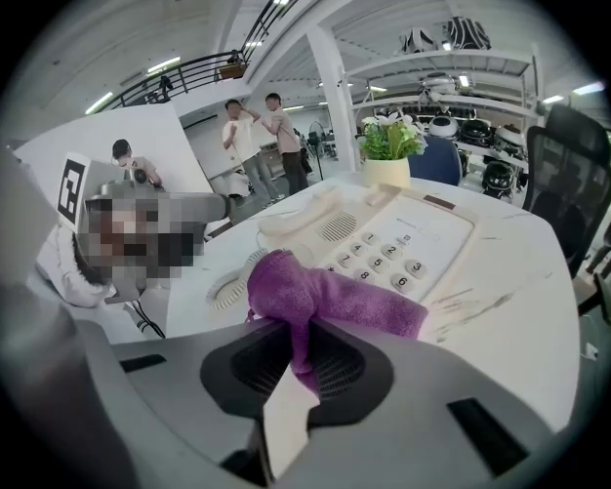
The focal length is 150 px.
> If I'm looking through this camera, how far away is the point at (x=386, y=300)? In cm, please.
10.2 centimeters.
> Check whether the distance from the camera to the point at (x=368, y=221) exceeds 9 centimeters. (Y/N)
Y.
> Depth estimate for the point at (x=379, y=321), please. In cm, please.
9.6 centimeters.
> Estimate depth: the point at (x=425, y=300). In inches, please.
3.7 inches.
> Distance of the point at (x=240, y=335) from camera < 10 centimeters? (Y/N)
Y.
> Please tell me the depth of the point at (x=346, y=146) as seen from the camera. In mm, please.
1718 millimeters.
